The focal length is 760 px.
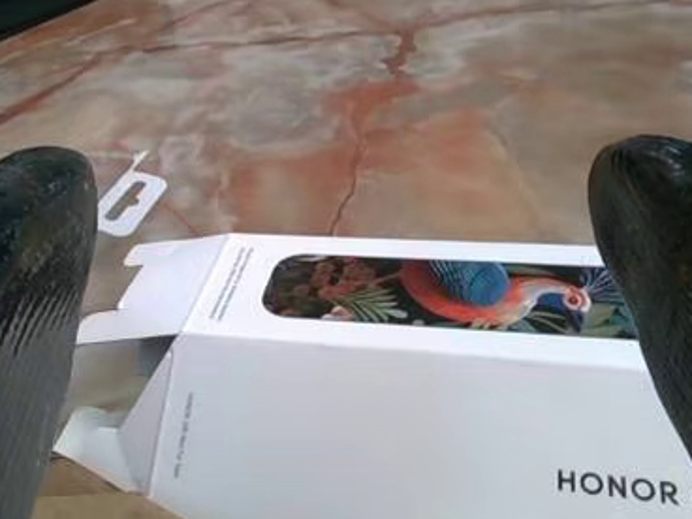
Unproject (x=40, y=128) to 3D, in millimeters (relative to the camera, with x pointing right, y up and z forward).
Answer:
(-188, 80, 445)

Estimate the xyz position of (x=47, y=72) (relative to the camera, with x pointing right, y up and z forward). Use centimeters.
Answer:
(-22.3, 14.0, 53.8)

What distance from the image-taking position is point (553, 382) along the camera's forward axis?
0.205 meters

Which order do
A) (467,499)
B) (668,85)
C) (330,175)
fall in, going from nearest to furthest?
(467,499), (330,175), (668,85)

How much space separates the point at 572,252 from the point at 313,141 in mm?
188

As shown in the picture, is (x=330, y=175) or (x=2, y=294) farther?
(x=330, y=175)

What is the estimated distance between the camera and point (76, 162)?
0.301ft

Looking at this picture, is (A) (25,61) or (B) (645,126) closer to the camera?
(B) (645,126)

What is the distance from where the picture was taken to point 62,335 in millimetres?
84

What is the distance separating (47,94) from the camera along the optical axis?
1.632ft

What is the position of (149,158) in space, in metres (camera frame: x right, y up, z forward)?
(-0.106, 0.054, 0.398)

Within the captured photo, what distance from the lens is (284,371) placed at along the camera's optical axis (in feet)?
0.696

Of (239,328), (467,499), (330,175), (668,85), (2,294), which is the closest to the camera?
(2,294)

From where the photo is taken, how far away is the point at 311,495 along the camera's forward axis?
188 millimetres

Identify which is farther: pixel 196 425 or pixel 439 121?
pixel 439 121

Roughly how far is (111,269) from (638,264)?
0.253 metres

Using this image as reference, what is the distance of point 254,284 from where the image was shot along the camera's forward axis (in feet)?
0.801

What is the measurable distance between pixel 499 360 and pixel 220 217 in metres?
0.171

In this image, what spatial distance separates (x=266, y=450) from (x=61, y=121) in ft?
1.082

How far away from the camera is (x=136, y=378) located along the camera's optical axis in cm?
25.2

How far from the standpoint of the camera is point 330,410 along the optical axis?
0.668ft

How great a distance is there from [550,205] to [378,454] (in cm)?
17.8

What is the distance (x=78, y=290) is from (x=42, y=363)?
1.5 centimetres
